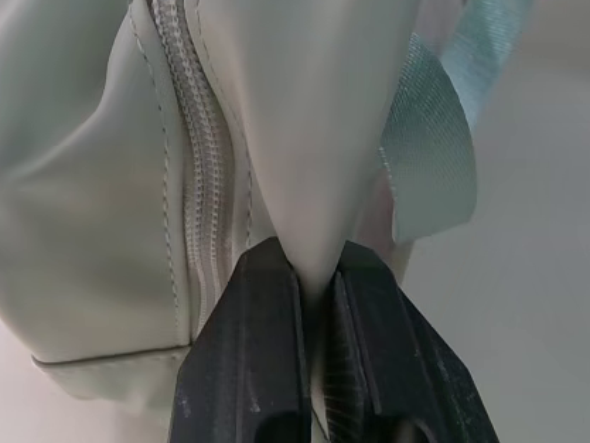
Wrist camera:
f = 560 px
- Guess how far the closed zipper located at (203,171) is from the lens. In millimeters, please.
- approx. 98 mm
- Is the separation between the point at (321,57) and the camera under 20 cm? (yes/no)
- yes
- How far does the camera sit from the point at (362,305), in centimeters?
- approx. 7.2 cm
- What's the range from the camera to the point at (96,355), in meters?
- approx. 0.125 m
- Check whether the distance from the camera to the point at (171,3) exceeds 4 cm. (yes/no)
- yes
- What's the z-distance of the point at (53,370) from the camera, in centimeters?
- approx. 12.9 cm
